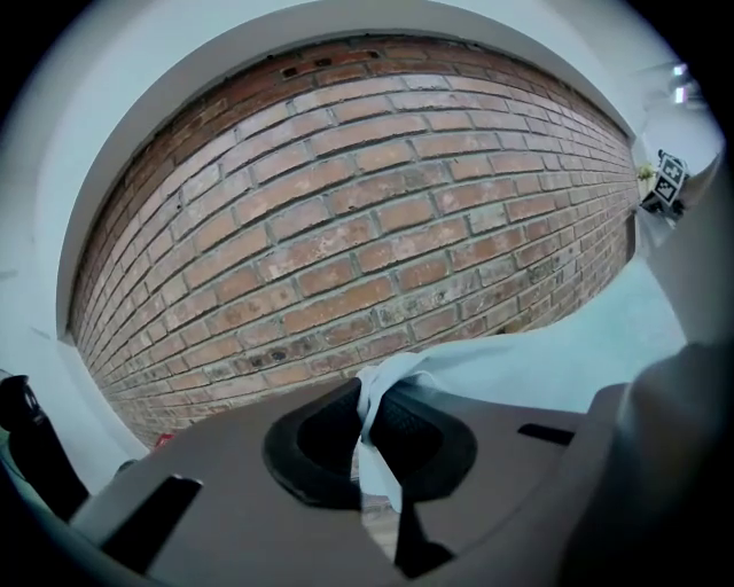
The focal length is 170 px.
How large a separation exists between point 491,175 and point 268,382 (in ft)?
2.304

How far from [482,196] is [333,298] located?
1.242 feet

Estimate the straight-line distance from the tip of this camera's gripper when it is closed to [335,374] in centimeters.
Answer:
29.8

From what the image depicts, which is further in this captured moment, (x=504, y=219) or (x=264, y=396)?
(x=264, y=396)

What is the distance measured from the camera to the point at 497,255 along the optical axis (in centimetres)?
33.0

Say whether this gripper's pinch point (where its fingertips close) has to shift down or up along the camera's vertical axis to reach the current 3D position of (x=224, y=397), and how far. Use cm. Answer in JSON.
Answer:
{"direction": "down", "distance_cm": 24.2}

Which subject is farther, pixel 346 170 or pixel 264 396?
pixel 264 396

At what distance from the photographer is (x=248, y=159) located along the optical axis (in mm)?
243

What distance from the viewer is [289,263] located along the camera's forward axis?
0.302 meters

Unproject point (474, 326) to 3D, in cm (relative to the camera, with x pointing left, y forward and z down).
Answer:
(-26.9, 37.0, 7.7)

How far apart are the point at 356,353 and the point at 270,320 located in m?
0.192

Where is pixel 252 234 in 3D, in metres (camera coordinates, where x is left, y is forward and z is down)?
(0.203, 0.282, -0.112)

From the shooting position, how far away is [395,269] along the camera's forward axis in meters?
0.321

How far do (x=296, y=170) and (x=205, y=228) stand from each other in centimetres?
21.8

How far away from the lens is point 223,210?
10.34 inches

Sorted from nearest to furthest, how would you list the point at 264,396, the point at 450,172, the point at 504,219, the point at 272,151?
the point at 272,151
the point at 450,172
the point at 504,219
the point at 264,396

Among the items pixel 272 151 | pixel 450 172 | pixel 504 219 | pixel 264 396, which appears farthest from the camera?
pixel 264 396

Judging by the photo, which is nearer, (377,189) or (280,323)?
(377,189)

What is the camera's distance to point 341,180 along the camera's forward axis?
0.893 feet

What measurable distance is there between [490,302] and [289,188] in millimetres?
490

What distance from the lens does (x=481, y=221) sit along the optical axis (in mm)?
308

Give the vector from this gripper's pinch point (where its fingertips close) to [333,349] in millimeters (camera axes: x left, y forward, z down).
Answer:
(69, 243, 62)

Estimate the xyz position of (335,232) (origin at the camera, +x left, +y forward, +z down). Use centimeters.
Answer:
(4.7, 29.5, -11.1)

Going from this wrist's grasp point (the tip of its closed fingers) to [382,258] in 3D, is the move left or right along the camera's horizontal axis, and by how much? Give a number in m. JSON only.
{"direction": "right", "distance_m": 0.029}

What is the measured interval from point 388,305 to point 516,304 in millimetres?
359

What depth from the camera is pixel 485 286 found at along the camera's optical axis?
347 millimetres

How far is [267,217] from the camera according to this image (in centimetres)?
27.7
